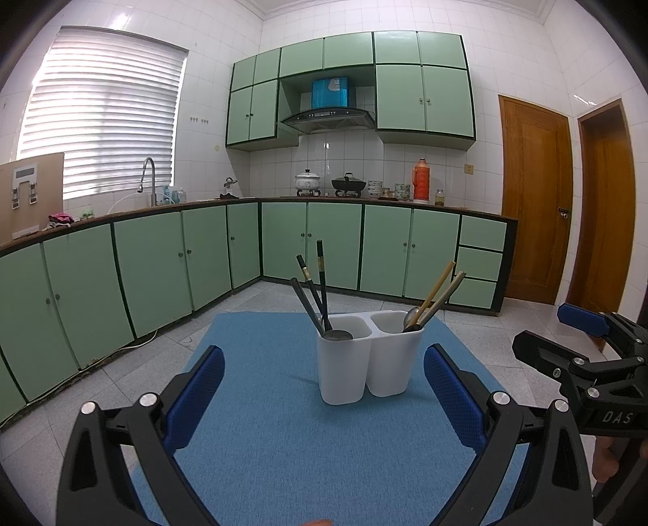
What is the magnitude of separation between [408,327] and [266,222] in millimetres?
2012

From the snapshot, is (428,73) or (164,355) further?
(428,73)

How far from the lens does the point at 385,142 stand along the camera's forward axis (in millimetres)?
2039

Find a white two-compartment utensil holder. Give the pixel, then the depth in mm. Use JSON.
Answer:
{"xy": [366, 364], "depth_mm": 332}

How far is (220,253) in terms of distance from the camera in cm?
176.1

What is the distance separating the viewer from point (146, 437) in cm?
4.8

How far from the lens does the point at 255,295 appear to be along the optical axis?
2011 millimetres

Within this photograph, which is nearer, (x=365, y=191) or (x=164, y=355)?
(x=164, y=355)

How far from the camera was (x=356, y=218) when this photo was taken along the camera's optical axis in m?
1.851

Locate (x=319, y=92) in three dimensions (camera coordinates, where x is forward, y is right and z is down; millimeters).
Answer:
(1848, -48, -1697)

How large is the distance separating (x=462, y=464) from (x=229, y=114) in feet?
9.597

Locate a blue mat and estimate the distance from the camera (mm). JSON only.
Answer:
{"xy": [263, 445], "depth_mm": 261}

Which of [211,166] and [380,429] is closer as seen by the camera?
[380,429]

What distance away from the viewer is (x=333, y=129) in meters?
2.189

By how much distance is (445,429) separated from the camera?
27.9 cm

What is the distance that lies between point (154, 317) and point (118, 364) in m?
0.390

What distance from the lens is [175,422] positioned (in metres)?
0.063

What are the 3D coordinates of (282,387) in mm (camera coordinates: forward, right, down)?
(373, -69, 181)

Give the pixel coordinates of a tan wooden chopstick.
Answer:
[435,289]

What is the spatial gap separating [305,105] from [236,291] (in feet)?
6.670
